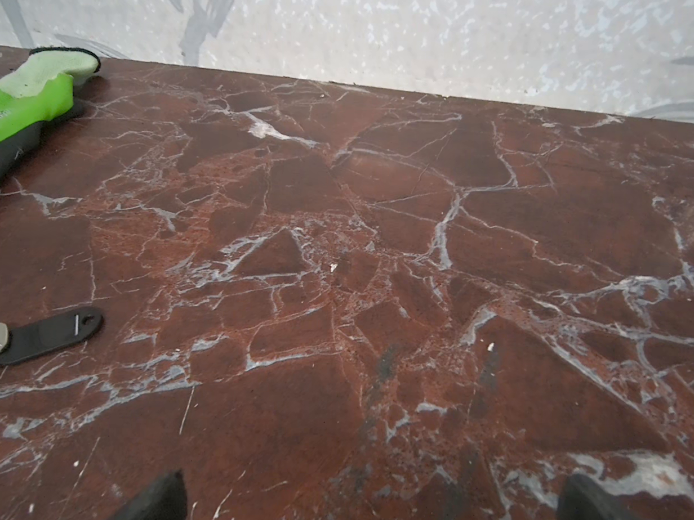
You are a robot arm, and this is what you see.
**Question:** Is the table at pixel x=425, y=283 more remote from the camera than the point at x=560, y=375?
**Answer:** Yep.

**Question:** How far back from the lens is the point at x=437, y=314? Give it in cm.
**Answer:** Its depth is about 22 cm.

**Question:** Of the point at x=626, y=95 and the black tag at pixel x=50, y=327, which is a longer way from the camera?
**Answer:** Farther: the point at x=626, y=95

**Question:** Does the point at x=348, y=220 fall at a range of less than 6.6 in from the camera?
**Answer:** Nope.

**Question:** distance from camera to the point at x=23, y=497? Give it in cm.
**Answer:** Estimated at 16 cm.

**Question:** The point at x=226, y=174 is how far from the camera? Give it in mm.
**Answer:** Approximately 303 mm.

